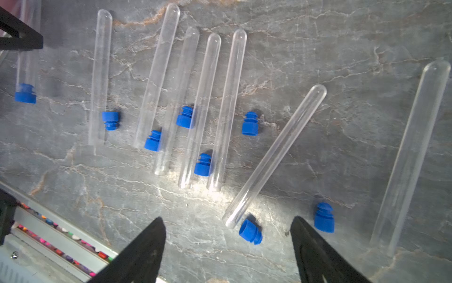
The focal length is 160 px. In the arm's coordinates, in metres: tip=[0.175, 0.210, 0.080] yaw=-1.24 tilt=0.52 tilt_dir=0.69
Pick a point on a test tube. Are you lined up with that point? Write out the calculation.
Test tube: at (239, 38)
Where the gripper would land: (241, 192)
Error right in the picture ≈ -0.003 m
Error up in the picture ≈ 0.147 m
Picture right, in the arm's axes = (cos(yaw), sin(yaw)) = (cos(-1.24), sin(-1.24)) = (0.325, -0.946)
Picture up, in the arm's axes = (-sin(yaw), cos(yaw)) = (0.946, 0.325)
Move = error right · picture right + error up · picture up = -0.003 · (0.325, -0.946) + 0.147 · (0.946, 0.325) = (0.138, 0.051) m
Target = tip + move = (0.175, 0.210) + (0.138, 0.051) = (0.313, 0.261) m
Distance to move = √(0.138² + 0.051²) = 0.147 m
Lined up (within 0.02 m)? 0.147 ≥ 0.02, so no
